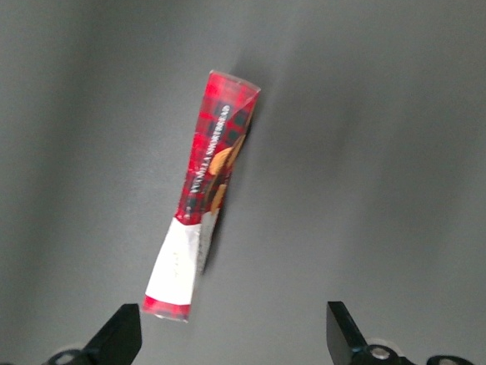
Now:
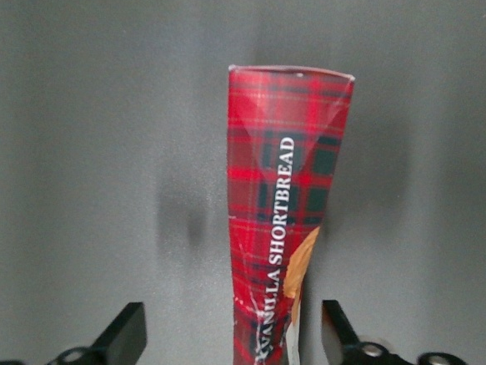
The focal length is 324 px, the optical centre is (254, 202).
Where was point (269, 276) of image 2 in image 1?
[205, 158]
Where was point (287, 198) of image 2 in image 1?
[220, 129]
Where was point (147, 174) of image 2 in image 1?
[148, 111]
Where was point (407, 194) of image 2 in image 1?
[293, 164]
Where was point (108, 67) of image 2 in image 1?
[141, 41]
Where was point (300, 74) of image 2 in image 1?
[237, 82]
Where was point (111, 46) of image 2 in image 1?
[146, 29]
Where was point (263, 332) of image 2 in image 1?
[197, 180]
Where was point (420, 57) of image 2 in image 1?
[317, 90]
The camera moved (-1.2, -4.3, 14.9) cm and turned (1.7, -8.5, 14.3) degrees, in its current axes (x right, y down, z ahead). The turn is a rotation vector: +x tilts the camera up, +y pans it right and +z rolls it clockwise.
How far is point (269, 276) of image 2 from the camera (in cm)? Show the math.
In image 1: (205, 158)
Lens distortion: small
Without the rotation = (205, 158) rotated by (-1.7, 8.5, -14.3) degrees = (245, 176)
Disparity in y = 176 - 276 = -100 px
Pixels from centre = 176 - 202 = -26 px
Depth = (focal length * move down - pixels from centre * move ahead) / disparity = (324 * (-4.3) - (-26) * 14.9) / (-100) = (-1393.2 - (-387.4)) / (-100) = -1005.8 / (-100) = 10.1 cm
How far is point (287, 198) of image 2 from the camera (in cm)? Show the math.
In image 1: (220, 129)
Lens distortion: small
Without the rotation = (220, 129) rotated by (-1.7, 8.5, -14.3) degrees = (252, 144)
Disparity in y = 144 - 198 = -54 px
Pixels from centre = 144 - 202 = -58 px
Depth = (focal length * move down - pixels from centre * move ahead) / disparity = (324 * (-4.3) - (-58) * 14.9) / (-54) = (-1393.2 - (-864.2)) / (-54) = -529 / (-54) = 9.8 cm
